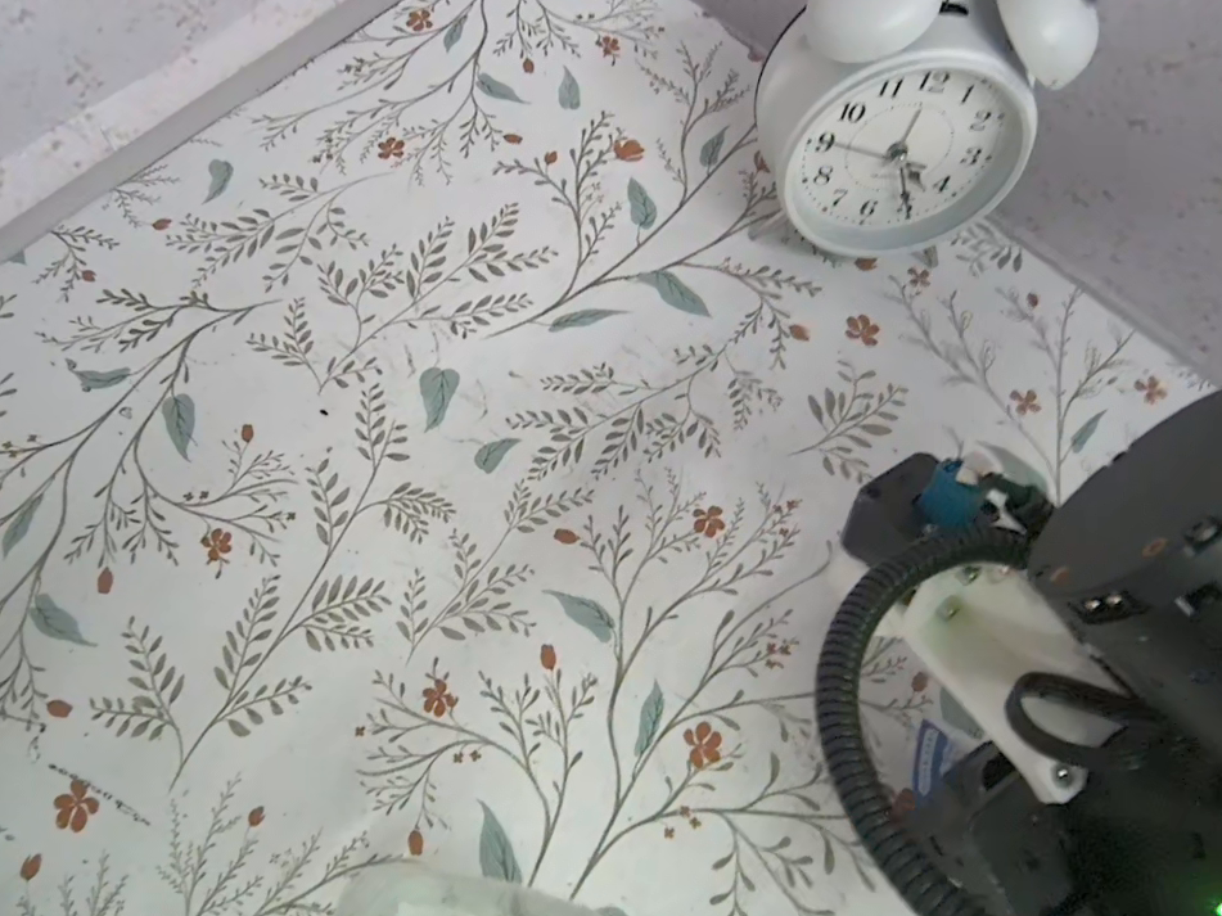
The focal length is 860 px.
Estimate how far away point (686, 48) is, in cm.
48.4
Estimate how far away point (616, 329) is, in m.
0.41
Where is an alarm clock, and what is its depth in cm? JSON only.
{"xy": [900, 114], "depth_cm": 36.3}
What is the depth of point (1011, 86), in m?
0.34
